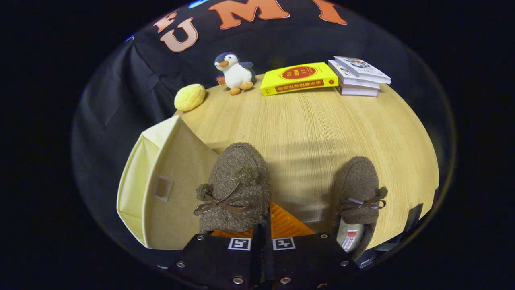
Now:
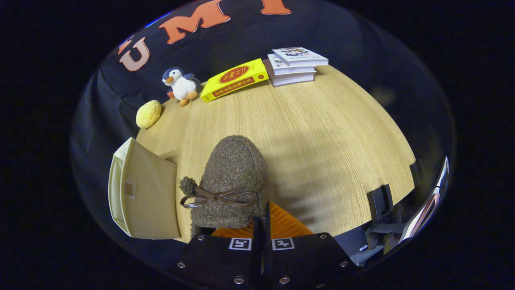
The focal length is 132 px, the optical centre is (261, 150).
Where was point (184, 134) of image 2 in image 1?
[236, 126]
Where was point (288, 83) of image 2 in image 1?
[355, 94]
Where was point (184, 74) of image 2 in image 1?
[240, 61]
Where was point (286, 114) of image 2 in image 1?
[359, 127]
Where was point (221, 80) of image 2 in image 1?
[284, 76]
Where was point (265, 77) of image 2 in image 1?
[335, 83]
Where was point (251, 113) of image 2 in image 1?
[323, 118]
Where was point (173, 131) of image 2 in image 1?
[221, 120]
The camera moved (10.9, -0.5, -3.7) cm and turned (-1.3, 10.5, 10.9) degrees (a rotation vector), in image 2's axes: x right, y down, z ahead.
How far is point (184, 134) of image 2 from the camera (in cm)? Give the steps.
Same point in image 1: (236, 126)
Lens distortion: too large to triangulate
Depth by eye ≈ 39.5 cm
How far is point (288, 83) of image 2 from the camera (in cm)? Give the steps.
Same point in image 1: (355, 94)
Lens distortion: too large to triangulate
Depth by eye ≈ 39.3 cm
